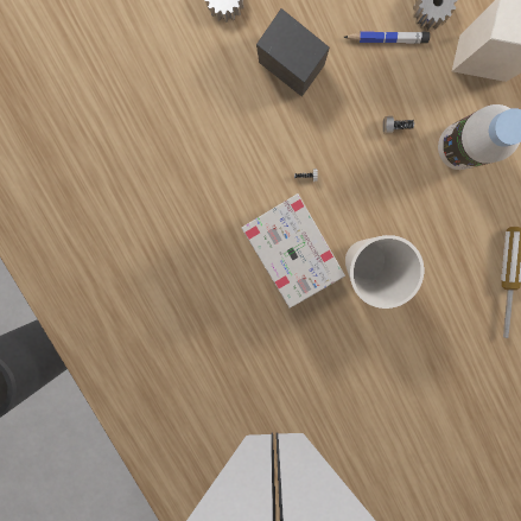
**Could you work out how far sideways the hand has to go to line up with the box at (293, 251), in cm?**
Right by 2.3cm

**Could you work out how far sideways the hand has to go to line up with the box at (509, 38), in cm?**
Right by 21.2cm

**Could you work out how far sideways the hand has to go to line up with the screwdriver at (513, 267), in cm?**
Right by 27.2cm

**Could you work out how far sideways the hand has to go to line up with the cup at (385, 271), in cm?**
Right by 13.2cm

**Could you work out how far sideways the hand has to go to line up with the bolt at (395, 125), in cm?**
Right by 13.7cm

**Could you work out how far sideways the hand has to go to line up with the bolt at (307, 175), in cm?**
Right by 4.4cm

